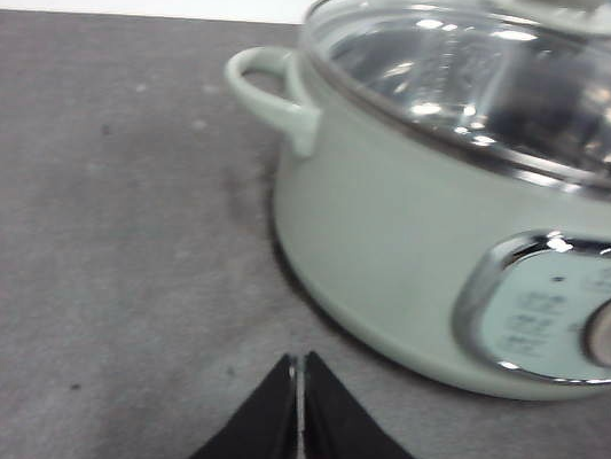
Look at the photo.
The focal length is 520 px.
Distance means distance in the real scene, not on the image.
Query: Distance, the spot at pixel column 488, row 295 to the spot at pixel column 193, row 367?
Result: 5.9 inches
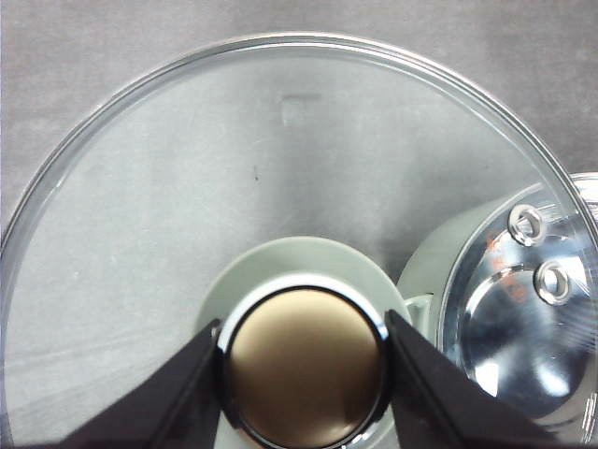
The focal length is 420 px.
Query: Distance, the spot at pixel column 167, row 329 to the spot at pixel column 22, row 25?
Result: 13.9 inches
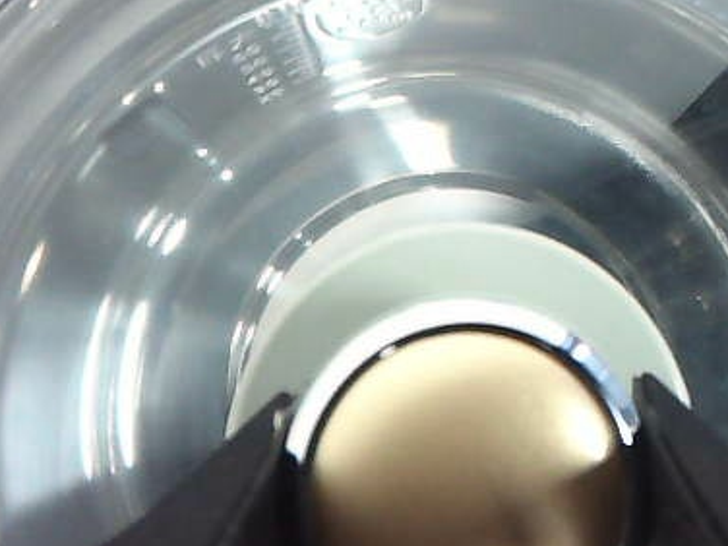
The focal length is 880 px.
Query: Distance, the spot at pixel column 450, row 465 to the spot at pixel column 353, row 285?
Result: 1.3 inches
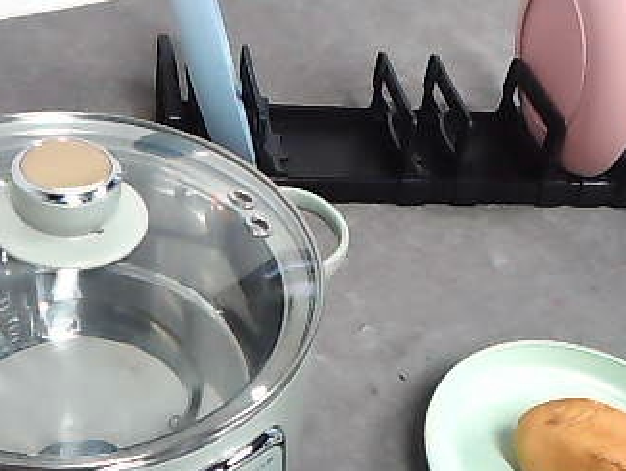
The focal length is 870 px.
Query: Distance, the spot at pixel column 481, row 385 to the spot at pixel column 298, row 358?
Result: 8.3 inches
